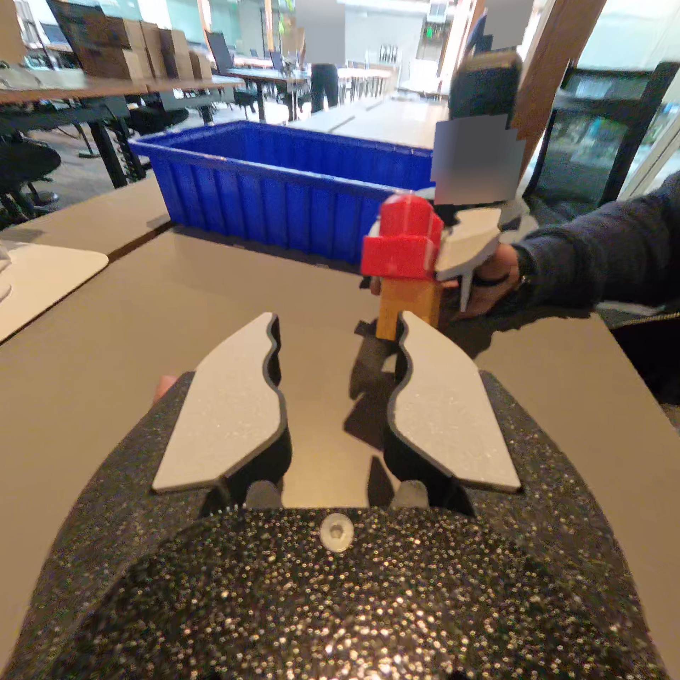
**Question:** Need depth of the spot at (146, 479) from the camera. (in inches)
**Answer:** ~2.4in.

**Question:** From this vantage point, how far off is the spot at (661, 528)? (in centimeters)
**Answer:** ~18.1cm.

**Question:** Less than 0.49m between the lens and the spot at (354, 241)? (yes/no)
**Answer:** Yes.

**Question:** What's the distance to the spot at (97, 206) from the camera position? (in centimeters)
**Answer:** ~45.1cm.

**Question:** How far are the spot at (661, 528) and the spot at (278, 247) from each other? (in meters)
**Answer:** ~0.445m.

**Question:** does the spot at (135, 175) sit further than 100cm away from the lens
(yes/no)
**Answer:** Yes.

